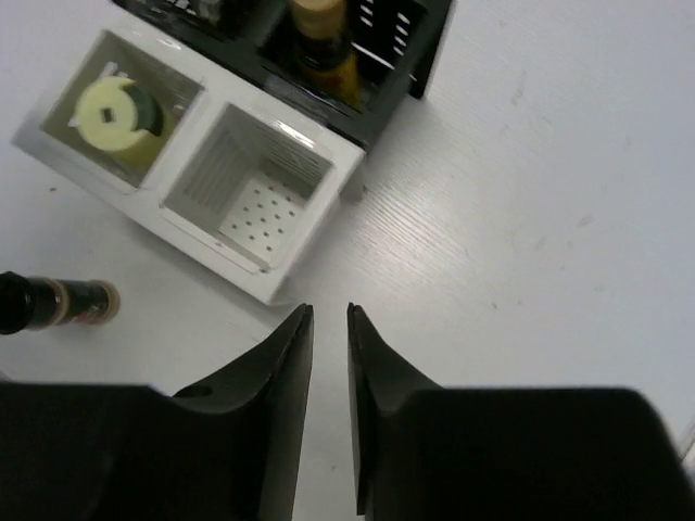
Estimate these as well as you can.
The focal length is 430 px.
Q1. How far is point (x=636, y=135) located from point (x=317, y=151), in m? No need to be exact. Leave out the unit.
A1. 0.31

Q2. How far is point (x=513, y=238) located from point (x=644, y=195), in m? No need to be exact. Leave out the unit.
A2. 0.12

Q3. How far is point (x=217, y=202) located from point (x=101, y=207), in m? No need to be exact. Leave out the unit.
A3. 0.14

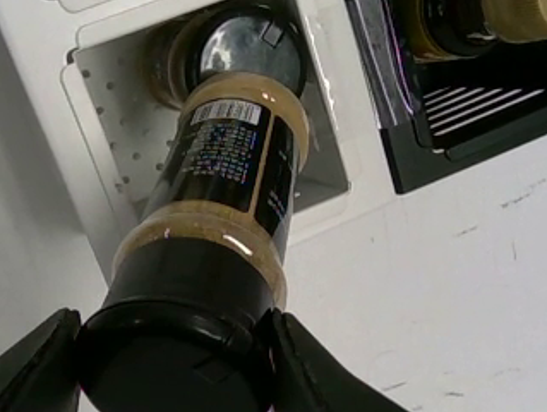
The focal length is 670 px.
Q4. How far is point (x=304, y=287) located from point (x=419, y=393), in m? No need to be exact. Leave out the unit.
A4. 0.11

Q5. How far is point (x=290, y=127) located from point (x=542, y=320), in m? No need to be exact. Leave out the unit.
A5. 0.32

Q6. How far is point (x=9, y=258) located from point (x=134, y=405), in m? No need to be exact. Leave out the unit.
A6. 0.22

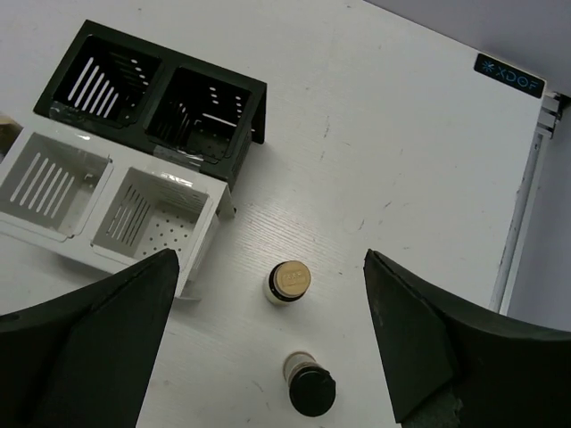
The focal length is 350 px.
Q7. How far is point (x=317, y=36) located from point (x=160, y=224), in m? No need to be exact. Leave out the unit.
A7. 0.35

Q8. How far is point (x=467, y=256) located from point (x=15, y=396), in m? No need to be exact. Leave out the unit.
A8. 0.48

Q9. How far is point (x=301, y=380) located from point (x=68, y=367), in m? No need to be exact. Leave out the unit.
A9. 0.26

